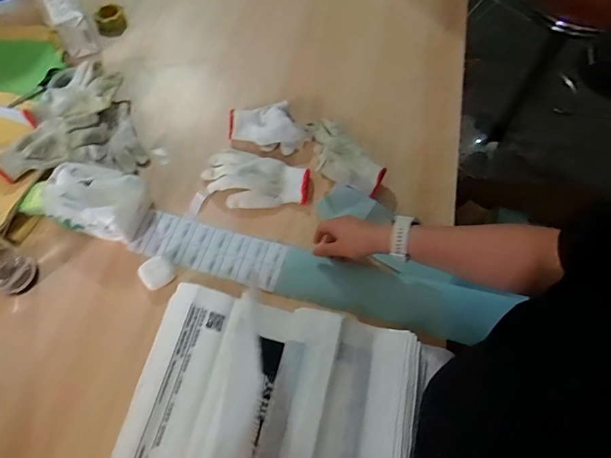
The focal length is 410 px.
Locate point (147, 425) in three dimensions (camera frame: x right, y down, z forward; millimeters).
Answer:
(-203, 253, 519)

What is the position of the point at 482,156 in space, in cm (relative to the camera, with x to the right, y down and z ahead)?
(69.9, -28.9, 169.1)

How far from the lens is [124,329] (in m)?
0.600

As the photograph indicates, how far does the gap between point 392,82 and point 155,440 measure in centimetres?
99.5

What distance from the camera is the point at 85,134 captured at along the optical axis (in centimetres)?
70.5

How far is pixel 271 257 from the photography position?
64.2 centimetres

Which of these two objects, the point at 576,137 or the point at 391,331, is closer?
the point at 391,331

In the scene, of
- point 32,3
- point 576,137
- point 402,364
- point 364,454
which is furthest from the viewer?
point 576,137

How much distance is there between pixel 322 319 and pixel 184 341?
0.638 ft

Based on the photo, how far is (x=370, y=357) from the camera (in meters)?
0.546

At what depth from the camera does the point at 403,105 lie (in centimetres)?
117.4

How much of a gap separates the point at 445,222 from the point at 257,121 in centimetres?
36.8

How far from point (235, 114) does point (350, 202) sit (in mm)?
266

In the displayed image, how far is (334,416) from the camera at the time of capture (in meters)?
0.508

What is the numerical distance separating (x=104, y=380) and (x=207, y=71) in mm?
652

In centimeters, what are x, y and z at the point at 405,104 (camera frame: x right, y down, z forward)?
(27.7, -34.7, 116.9)

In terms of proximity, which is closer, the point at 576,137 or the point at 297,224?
the point at 297,224

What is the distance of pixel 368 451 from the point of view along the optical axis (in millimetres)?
495

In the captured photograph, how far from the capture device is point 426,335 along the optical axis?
61.8cm

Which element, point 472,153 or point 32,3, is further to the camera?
point 472,153

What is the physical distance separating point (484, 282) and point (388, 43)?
0.736m

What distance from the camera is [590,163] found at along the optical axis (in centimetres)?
173.8

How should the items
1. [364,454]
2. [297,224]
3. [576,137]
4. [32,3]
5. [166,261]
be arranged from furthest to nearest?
[576,137] → [32,3] → [297,224] → [166,261] → [364,454]
